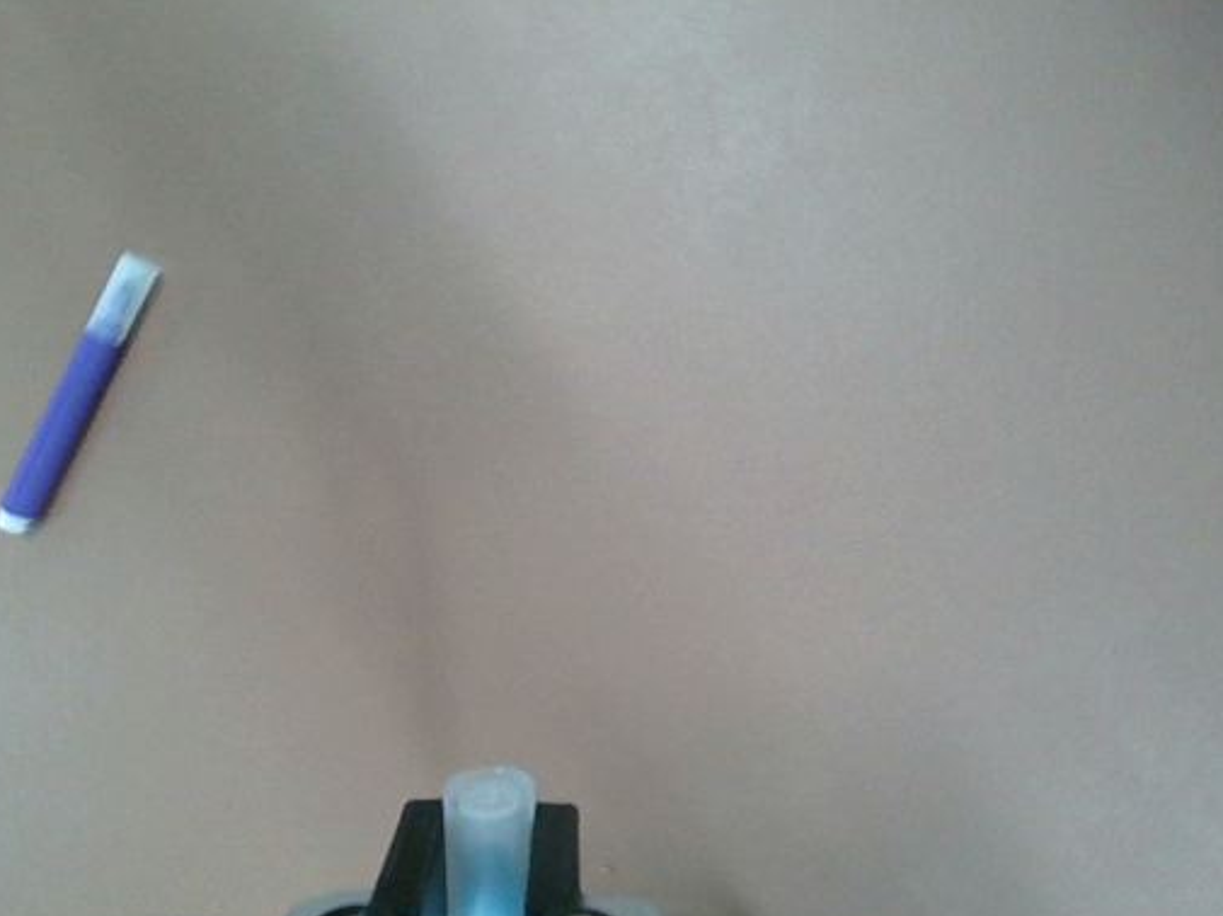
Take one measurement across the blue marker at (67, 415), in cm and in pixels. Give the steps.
Actual size ≈ 13.4 cm
Endpoints: (11, 531), (144, 257)
Size in pixels = √((144 − 11)² + (531 − 257)²) = 305 px
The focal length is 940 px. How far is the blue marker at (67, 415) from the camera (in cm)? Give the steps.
Depth = focal length × actual size / size in pixels = 940 × 13.4 / 305 = 41.3 cm
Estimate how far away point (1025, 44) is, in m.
0.30
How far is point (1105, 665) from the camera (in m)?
0.31
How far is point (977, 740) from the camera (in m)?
0.32
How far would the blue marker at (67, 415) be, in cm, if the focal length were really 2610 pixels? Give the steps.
Depth = focal length × actual size / size in pixels = 2610 × 13.4 / 305 = 114.7 cm
